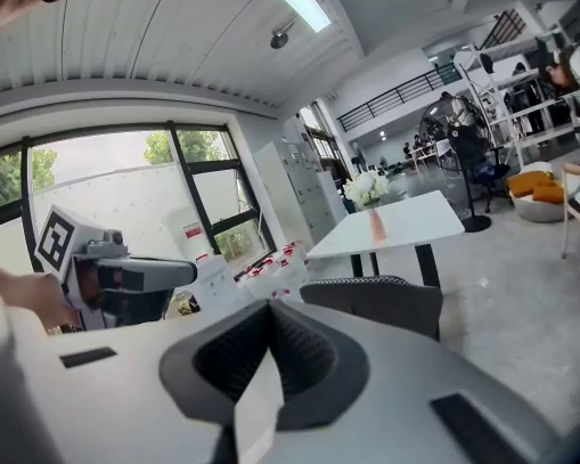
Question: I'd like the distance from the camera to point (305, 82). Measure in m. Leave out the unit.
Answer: 2.418

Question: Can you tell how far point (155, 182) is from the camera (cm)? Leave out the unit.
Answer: 149.4

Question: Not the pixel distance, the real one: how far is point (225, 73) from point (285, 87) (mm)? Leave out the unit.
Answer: 1205

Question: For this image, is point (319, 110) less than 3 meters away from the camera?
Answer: no

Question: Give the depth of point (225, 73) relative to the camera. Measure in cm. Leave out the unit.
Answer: 155.9

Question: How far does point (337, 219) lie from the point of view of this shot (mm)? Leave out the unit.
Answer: 2954

